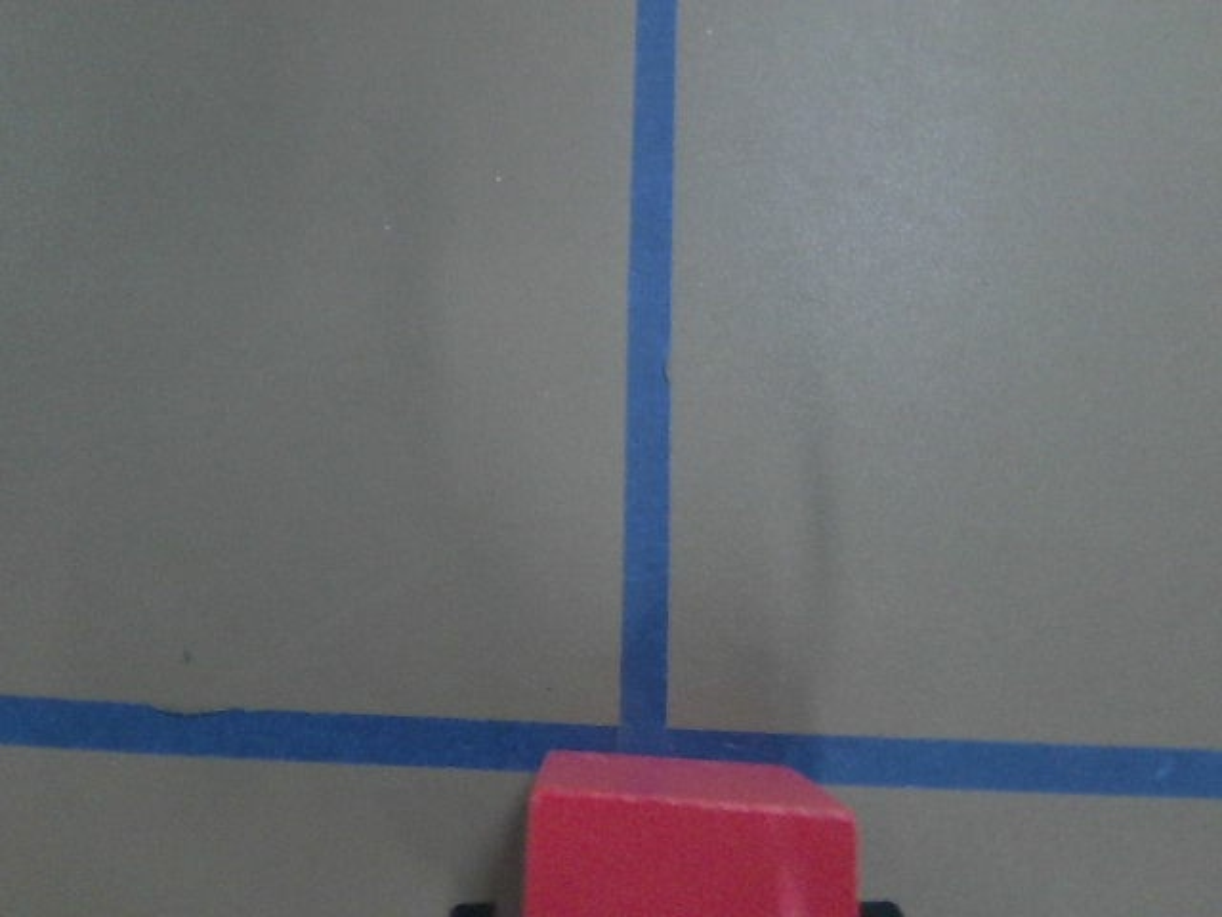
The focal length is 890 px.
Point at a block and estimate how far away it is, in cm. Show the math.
Location: (634, 835)
Endpoints: (527, 834), (856, 834)
Size in pixels = 856 - 527 = 329 px
Actual size ≈ 5.0 cm
Depth = focal length · actual size / size in pixels = 890 · 5.0 / 329 = 13.5 cm
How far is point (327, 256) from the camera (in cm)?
20.9
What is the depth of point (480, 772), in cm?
18.6
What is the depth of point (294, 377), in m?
0.20
